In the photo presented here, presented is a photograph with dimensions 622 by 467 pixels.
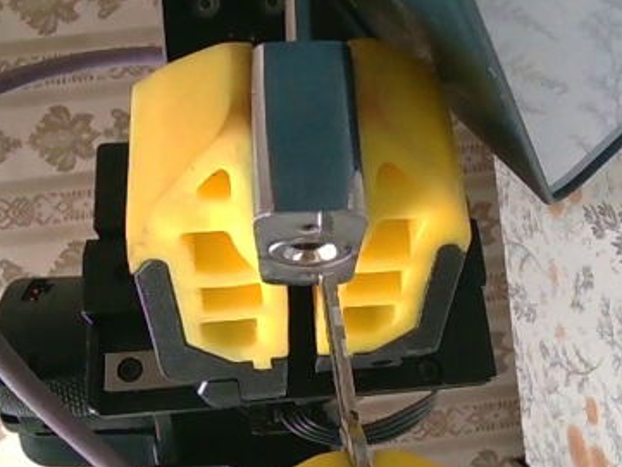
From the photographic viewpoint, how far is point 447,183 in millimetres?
106

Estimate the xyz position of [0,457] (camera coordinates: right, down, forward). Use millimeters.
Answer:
(-328, 237, 730)

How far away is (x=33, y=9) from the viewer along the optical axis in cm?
70.7

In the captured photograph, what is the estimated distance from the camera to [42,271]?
72.0cm

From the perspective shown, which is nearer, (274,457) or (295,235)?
(295,235)

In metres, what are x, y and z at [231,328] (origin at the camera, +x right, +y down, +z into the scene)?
(-0.015, 0.018, 0.130)

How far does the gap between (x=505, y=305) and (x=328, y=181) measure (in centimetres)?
66.7

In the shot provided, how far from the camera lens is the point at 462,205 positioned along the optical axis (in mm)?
110

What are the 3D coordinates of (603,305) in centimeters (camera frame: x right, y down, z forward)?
(19.2, 4.7, 42.8)

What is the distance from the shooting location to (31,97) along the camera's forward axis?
0.712 metres

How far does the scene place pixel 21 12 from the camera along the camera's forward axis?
2.321 ft

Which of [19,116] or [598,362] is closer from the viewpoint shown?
[598,362]

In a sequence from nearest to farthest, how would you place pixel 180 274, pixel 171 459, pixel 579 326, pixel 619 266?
pixel 180 274 < pixel 171 459 < pixel 619 266 < pixel 579 326

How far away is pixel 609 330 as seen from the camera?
0.427 meters

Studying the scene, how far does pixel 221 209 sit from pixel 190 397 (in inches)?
3.10

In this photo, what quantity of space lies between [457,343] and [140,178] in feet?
0.288

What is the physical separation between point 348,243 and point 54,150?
2.246 feet

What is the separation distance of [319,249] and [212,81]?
0.029 meters

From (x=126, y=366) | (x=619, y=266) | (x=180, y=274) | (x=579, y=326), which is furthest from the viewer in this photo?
(x=579, y=326)

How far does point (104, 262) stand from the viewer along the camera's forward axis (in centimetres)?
16.9

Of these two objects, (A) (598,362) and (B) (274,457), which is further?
(A) (598,362)

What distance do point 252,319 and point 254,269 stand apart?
0.019 meters

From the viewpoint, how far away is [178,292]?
0.116m
